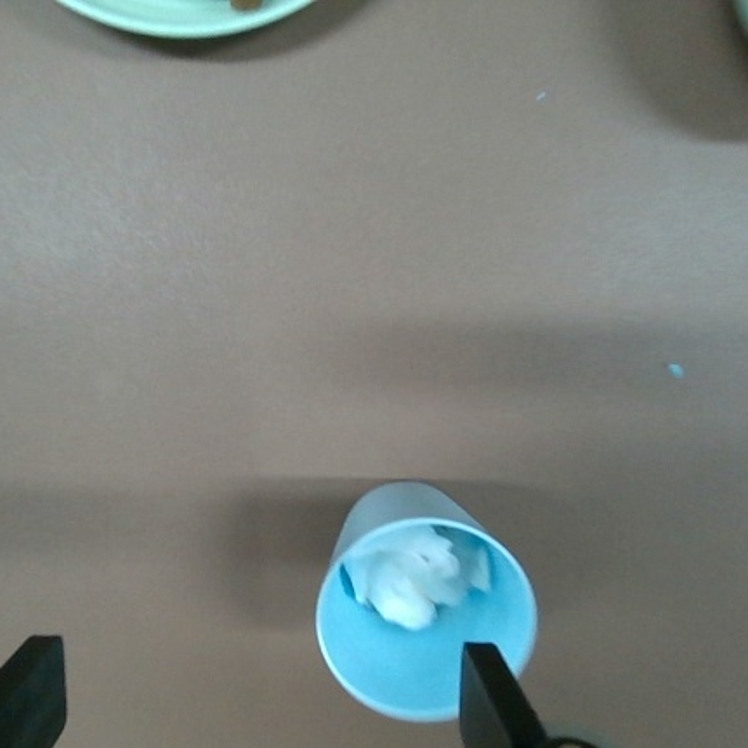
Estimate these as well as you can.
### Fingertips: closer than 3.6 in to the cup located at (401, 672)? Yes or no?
No

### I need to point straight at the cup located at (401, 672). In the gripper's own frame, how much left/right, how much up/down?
1.9 in to the right, then 1.8 in down

